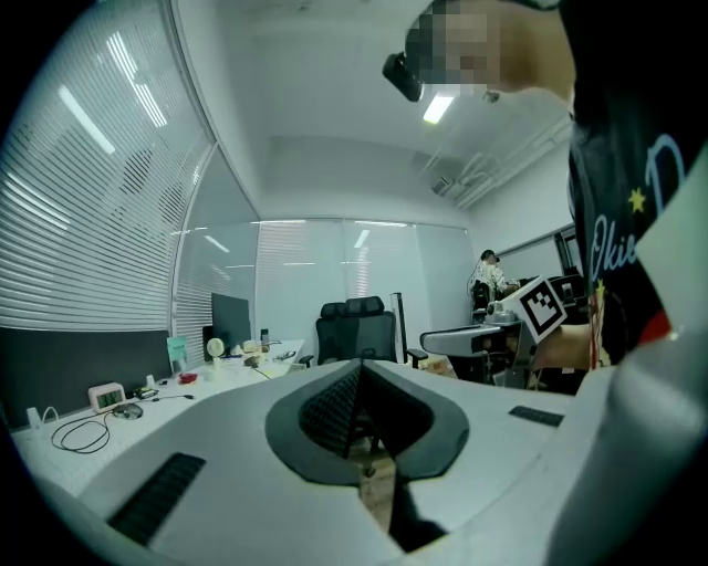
<question>ok so the surface at [468, 355] and the surface at [450, 223], which one is further away from the camera in this shot</question>
<answer>The surface at [450, 223].</answer>
<question>Give me the depth of the surface at [316, 202]. Use feet.</question>
<answer>7.5 feet.</answer>
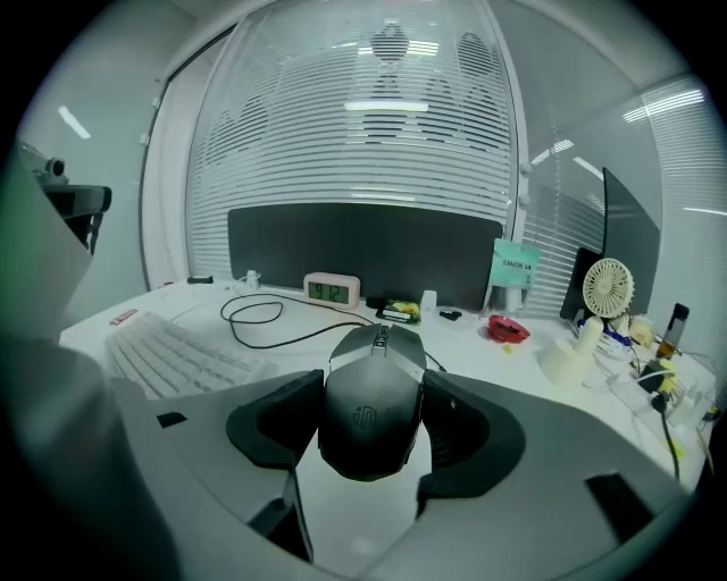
<question>ok so the digital clock at pixel [331, 291] and the mouse at pixel [370, 413], which one is further away from the camera in this shot</question>
<answer>The digital clock.</answer>
<question>Give me the depth of the surface at [258, 217]. Use feet.</question>
<answer>1.4 feet.</answer>
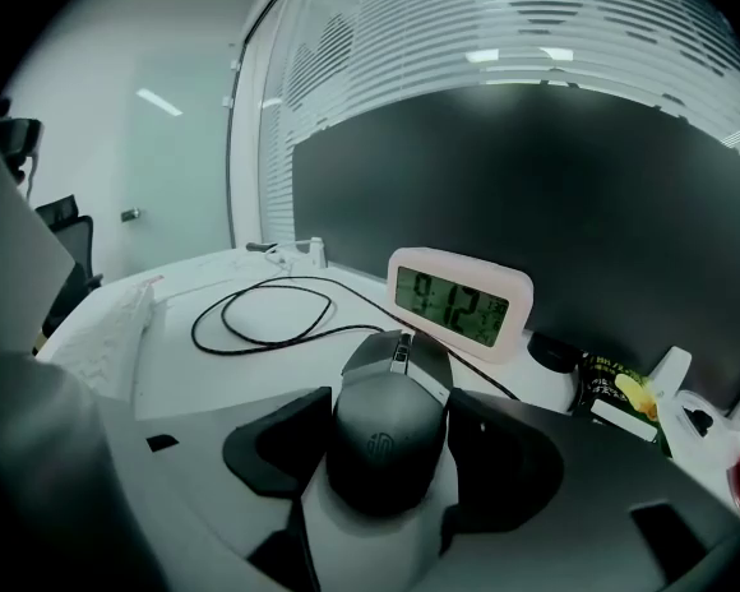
<question>ok so the mouse at pixel [385, 438] and the surface at [468, 203], which one is further away from the camera in this shot</question>
<answer>The surface at [468, 203].</answer>
<question>Give me the depth of the surface at [292, 198]. Use feet.</question>
<answer>1.3 feet.</answer>
